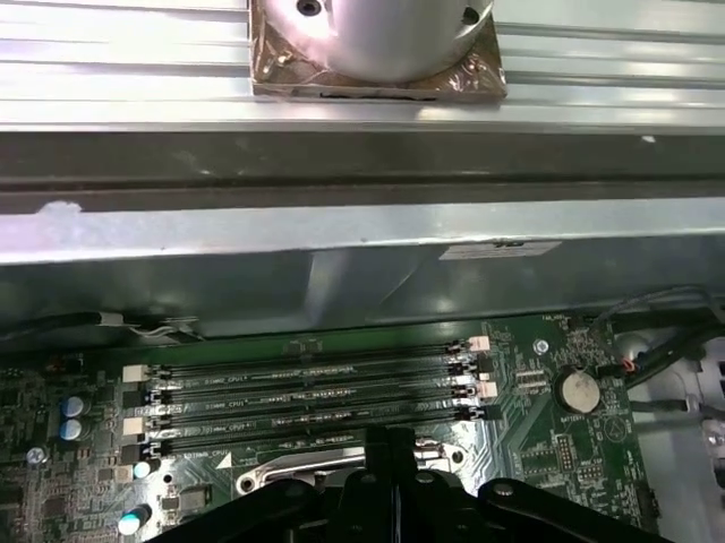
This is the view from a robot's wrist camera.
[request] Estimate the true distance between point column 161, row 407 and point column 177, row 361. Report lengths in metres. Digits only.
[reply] 0.021
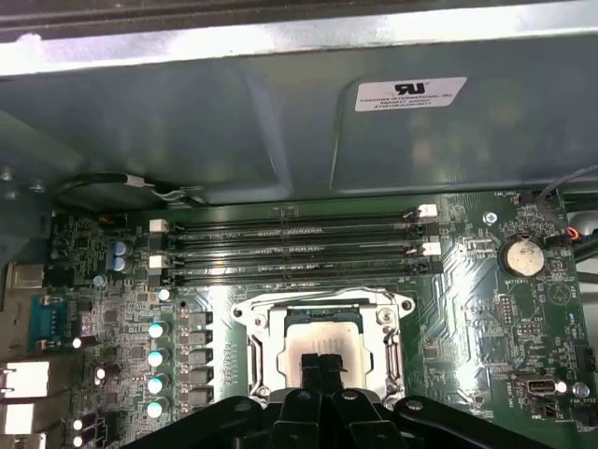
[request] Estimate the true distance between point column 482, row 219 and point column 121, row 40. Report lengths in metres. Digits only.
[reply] 0.201
